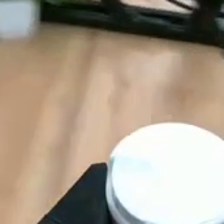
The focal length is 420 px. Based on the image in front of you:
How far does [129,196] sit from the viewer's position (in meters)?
0.081

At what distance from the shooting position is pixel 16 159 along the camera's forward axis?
470 mm

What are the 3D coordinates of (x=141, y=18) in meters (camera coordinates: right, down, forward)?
(0.050, -0.159, 0.719)

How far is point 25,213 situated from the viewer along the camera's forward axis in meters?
0.415

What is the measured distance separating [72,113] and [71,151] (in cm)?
6.9

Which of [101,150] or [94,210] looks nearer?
[94,210]

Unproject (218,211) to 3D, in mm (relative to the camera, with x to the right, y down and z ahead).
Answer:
(20, 19, 79)

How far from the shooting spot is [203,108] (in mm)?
577

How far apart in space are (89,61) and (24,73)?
101 millimetres

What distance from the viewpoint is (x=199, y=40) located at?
2.367 feet

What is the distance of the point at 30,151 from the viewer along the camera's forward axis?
0.481 meters

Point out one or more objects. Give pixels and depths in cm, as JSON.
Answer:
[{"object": "white bottle", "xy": [172, 216], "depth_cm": 7.8}]

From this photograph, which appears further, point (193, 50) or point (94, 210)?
point (193, 50)

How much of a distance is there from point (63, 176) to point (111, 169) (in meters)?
0.376

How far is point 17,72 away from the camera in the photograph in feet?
1.969

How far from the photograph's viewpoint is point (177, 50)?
699 mm

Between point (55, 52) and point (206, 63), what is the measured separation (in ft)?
0.788
